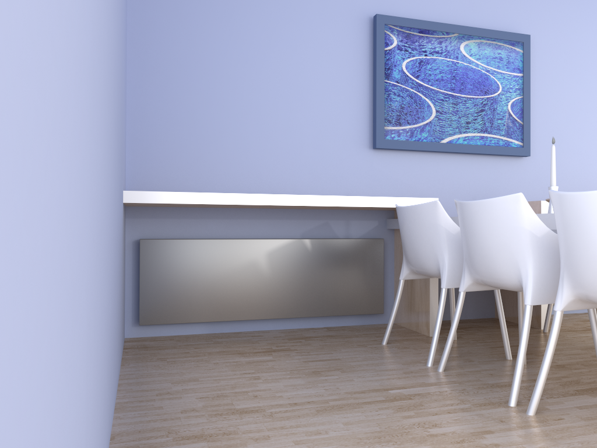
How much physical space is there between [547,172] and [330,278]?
1953 mm

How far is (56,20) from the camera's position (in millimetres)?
545

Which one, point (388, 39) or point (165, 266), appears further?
point (388, 39)

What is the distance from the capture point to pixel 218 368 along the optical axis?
2.39m

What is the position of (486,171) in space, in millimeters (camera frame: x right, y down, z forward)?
(1382, -384, 3800)

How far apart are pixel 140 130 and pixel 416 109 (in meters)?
1.83

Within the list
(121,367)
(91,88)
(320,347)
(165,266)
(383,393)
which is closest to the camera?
(91,88)

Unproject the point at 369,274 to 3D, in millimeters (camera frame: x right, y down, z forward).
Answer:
(470, 335, 3432)

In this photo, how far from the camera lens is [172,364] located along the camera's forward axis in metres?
2.46

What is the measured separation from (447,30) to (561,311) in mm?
2462

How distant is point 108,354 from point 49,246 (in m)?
1.09

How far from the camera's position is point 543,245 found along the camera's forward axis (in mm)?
1981

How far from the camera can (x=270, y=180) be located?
332cm

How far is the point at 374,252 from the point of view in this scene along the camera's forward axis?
3444mm

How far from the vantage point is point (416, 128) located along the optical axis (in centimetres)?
356

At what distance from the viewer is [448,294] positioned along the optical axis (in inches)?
146

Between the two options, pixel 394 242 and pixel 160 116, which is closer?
pixel 160 116

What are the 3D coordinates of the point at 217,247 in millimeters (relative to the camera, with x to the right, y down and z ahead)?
(-494, 140, 3140)

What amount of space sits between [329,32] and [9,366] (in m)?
3.41

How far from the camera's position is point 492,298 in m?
3.81

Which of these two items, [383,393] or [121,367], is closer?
[383,393]

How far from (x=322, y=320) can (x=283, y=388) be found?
1336 mm

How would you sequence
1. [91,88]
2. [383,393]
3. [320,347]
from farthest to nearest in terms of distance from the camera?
[320,347]
[383,393]
[91,88]
